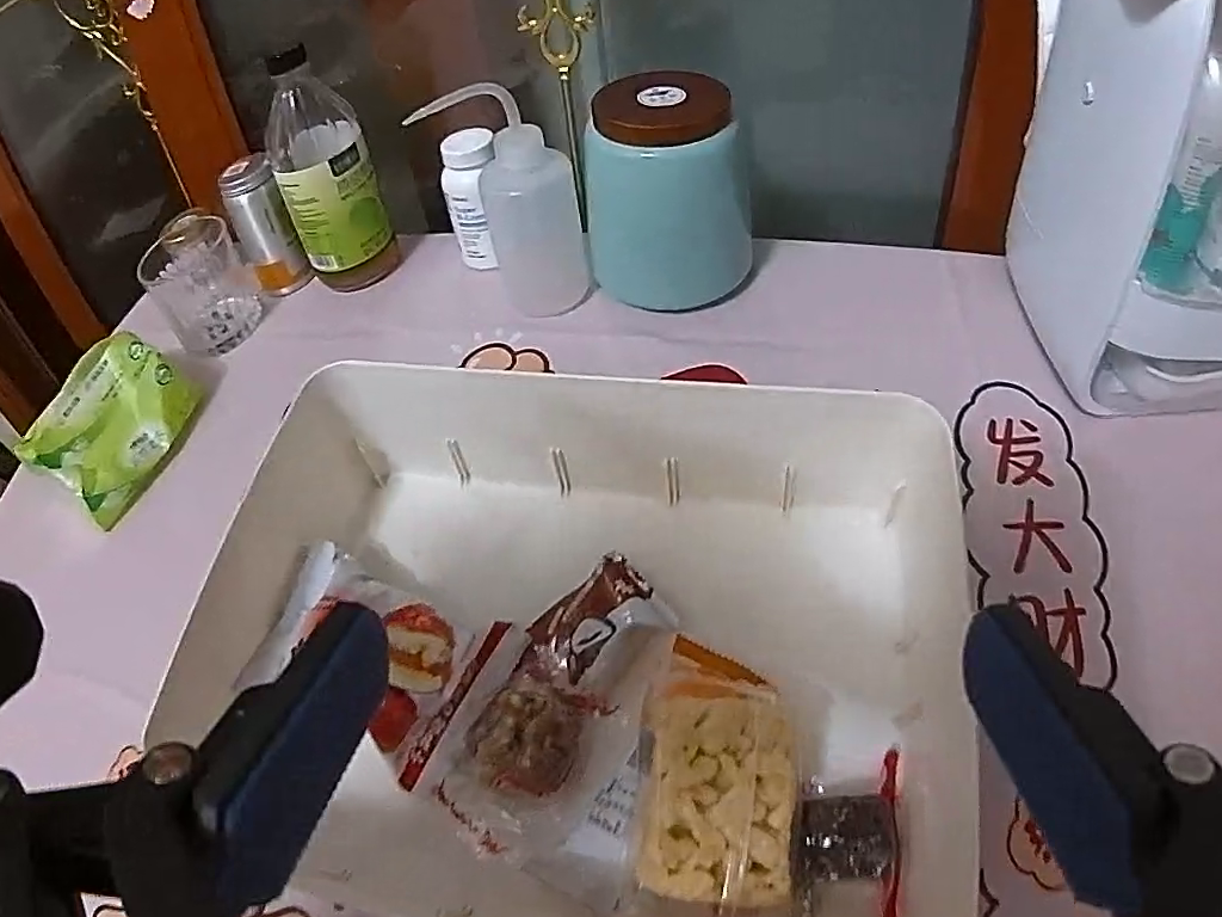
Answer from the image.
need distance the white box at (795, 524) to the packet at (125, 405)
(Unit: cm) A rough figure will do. 45
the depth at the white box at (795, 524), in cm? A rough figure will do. 37
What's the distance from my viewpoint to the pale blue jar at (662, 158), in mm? 402
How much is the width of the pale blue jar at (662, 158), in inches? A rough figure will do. 4
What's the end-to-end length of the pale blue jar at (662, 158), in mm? 155
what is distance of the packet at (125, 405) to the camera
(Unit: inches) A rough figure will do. 16
